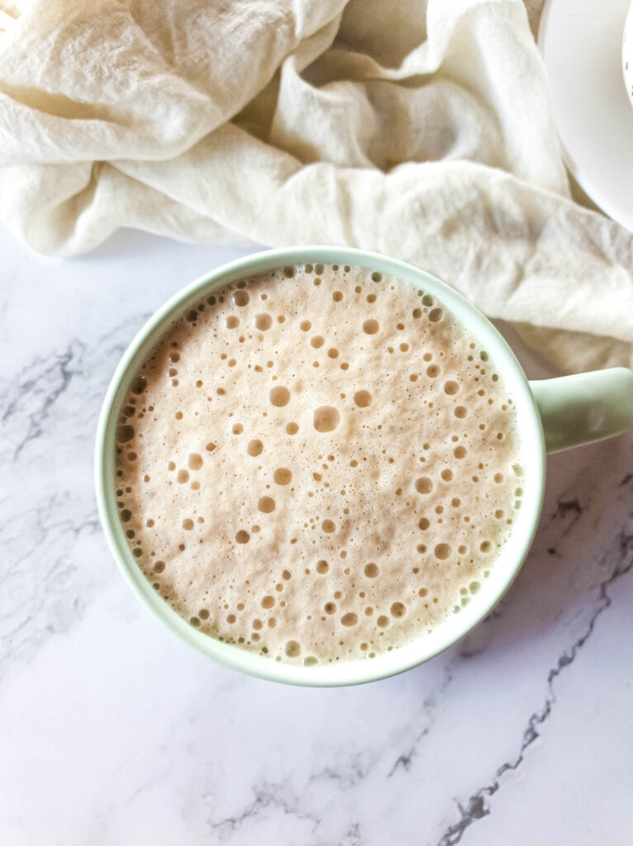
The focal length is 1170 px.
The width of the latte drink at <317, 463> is 8.0 cm.
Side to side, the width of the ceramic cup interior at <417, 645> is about 8.8 cm.
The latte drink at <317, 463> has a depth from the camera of 23.0 cm.
